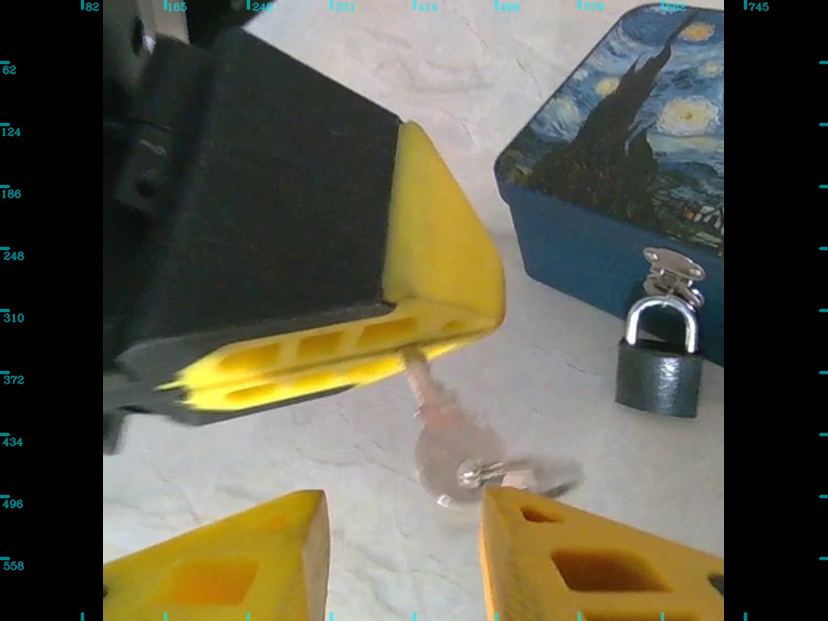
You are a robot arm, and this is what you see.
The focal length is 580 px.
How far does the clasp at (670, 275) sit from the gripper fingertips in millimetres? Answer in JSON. {"estimate_mm": 168}
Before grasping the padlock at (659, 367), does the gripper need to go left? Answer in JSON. {"estimate": false}
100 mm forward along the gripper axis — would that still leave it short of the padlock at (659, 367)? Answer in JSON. {"estimate": true}
